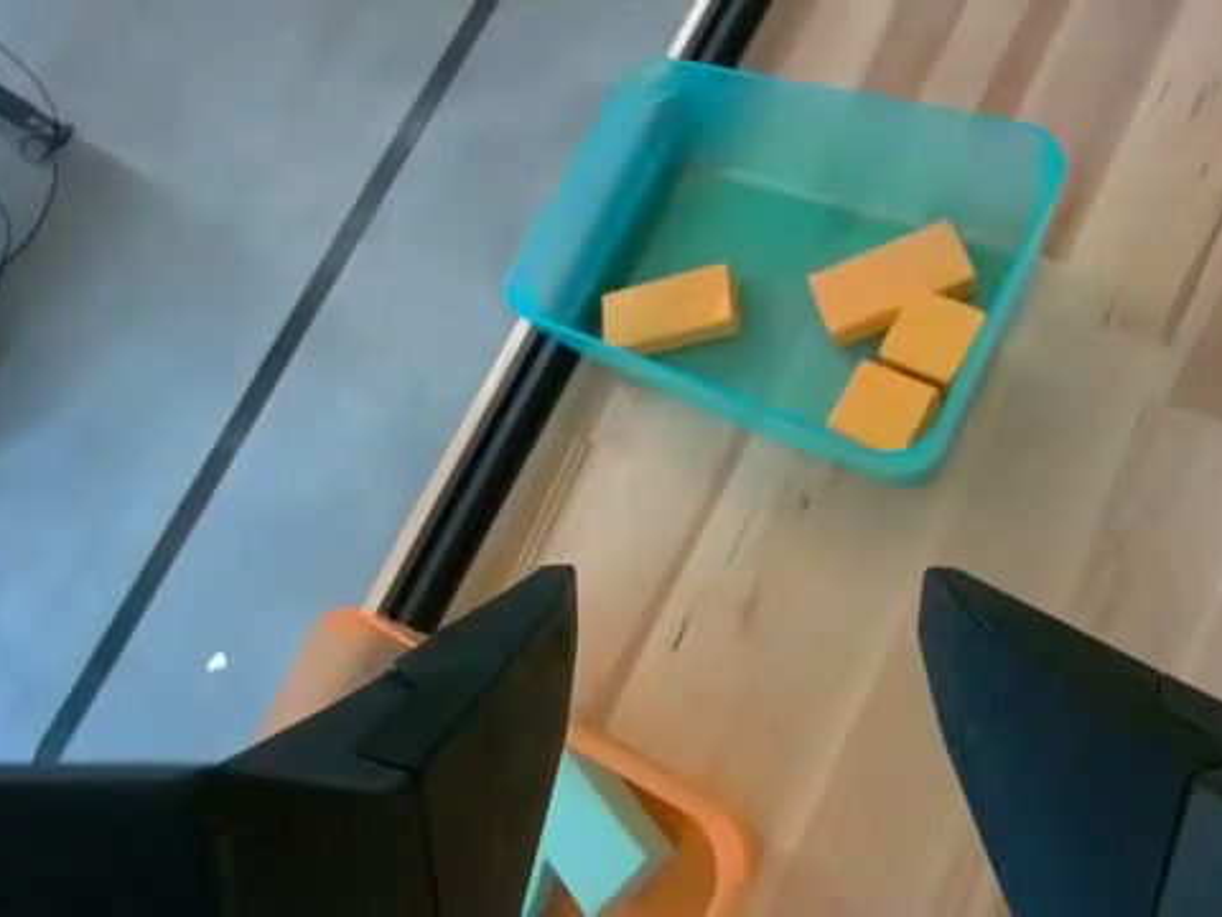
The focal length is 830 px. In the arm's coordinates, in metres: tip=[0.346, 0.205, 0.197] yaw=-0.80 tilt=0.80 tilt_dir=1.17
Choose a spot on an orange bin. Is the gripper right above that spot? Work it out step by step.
Orange bin: at (658, 829)
Spot straight below the gripper: (940, 721)
Offset right in the image: about -0.103 m
Offset up in the image: about -0.036 m
Image right, in the arm's axes = (cos(yaw), sin(yaw)) = (cos(-0.80), sin(-0.80)) = (0.697, -0.717)
Image up, in the arm's axes = (-sin(yaw), cos(yaw)) = (0.717, 0.697)
Move = offset right * image right + offset up * image up = -0.103 * (0.697, -0.717) + (-0.036) * (0.717, 0.697) = (-0.098, 0.049) m
Goal = tip + move = (0.346, 0.205) + (-0.098, 0.049) = (0.248, 0.254) m
Distance to move = sqrt((-0.098)^2 + 0.049^2) = 0.110 m
Lined up (within 0.02 m)? 0.110 >= 0.02, so no
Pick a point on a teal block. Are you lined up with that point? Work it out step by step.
Teal block: at (602, 849)
Spot straight below the gripper: (940, 721)
Offset right in the image: about -0.113 m
Offset up in the image: about -0.042 m
Image right, in the arm's axes = (cos(yaw), sin(yaw)) = (cos(-0.80), sin(-0.80)) = (0.697, -0.717)
Image up, in the arm's axes = (-sin(yaw), cos(yaw)) = (0.717, 0.697)
Move = offset right * image right + offset up * image up = -0.113 * (0.697, -0.717) + (-0.042) * (0.717, 0.697) = (-0.109, 0.052) m
Goal = tip + move = (0.346, 0.205) + (-0.109, 0.052) = (0.237, 0.257) m
Distance to move = sqrt((-0.109)^2 + 0.052^2) = 0.121 m
Lined up (within 0.02 m)? 0.121 >= 0.02, so no
